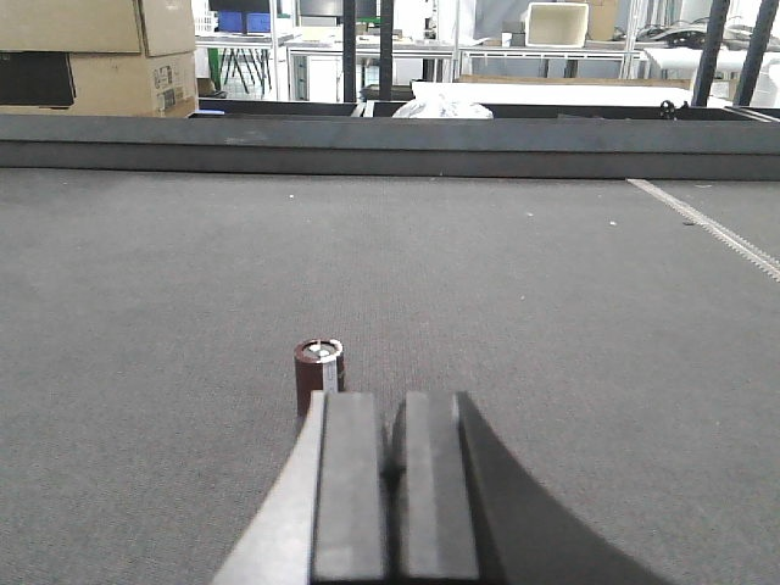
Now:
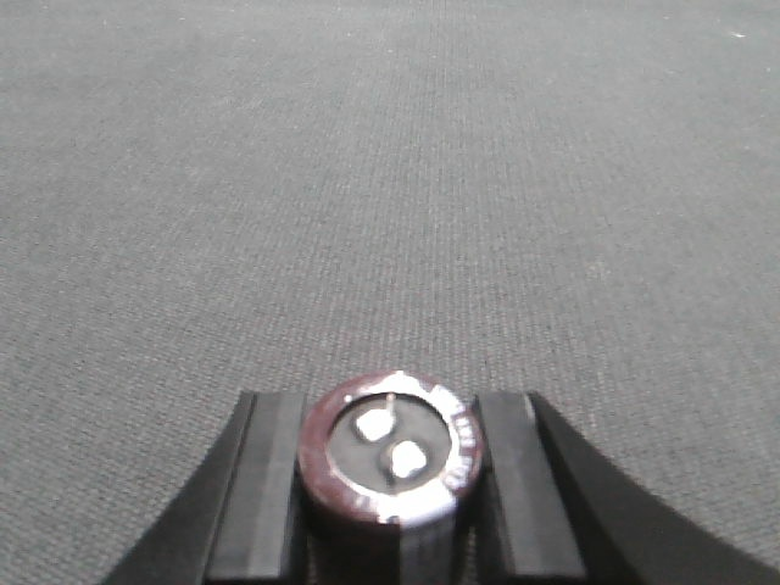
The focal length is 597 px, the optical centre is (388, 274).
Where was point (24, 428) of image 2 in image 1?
[241, 373]
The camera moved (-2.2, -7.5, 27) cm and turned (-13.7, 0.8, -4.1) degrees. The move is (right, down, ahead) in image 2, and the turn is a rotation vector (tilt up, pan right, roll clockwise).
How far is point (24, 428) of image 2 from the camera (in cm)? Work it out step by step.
Same point in image 1: (241, 373)
Lens distortion: small
Without the rotation = (241, 373) rotated by (13.7, -0.8, 4.1) degrees = (232, 218)
Shift in y = 218 − 428 = -210 px
Pixels from centre = 218 − 274 = -56 px
Depth = (focal length × move down − pixels from centre × move ahead) / shift = (597 × (-7.5) − (-56) × 27) / (-210) = (-4477.5 − (-1512)) / (-210) = -2965.5 / (-210) = 14.1 cm
